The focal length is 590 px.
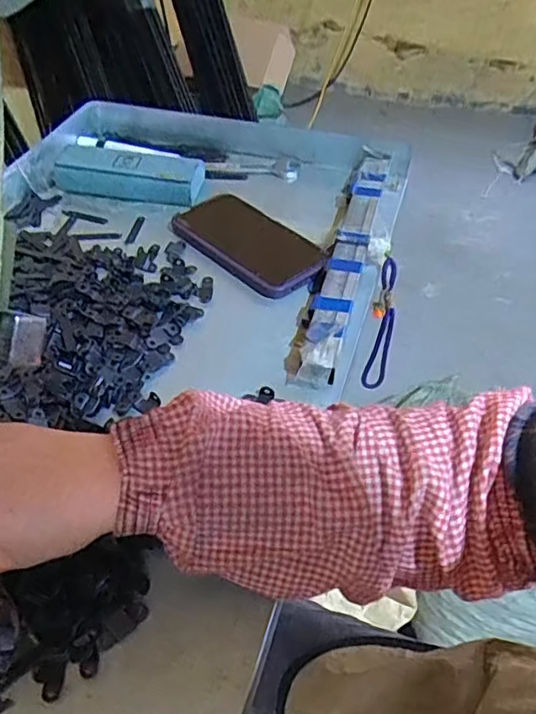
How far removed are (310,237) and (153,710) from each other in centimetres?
45.8

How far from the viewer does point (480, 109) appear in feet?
8.373

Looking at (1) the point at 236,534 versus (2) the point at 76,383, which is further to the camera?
(2) the point at 76,383

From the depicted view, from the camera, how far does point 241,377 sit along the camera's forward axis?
477mm

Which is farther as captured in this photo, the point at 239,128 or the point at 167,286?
the point at 239,128

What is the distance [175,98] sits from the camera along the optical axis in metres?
1.546

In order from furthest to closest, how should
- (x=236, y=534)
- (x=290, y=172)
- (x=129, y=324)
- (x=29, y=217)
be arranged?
1. (x=290, y=172)
2. (x=29, y=217)
3. (x=129, y=324)
4. (x=236, y=534)

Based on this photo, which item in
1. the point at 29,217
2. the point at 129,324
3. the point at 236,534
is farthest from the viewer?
the point at 29,217

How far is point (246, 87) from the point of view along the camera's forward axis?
1.792 metres

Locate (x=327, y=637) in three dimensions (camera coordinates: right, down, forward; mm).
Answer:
(54, 250, 506)

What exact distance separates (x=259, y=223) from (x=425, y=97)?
2.289 meters

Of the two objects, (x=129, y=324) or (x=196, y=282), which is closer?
(x=129, y=324)

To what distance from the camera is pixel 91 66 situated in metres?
1.492

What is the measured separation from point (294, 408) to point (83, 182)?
0.437 meters

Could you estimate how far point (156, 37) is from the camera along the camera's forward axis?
1.447 meters

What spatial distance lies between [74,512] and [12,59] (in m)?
1.638

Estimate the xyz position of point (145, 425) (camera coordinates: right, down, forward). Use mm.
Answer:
(-68, 38, 320)

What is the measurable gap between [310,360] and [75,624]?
249 mm

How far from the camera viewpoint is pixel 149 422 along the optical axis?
1.056 ft

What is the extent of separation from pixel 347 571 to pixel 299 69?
2.583m

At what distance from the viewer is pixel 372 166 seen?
2.207ft

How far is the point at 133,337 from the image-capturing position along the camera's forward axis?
1.610 ft

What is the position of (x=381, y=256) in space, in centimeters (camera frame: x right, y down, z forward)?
(10.6, -9.3, 57.1)
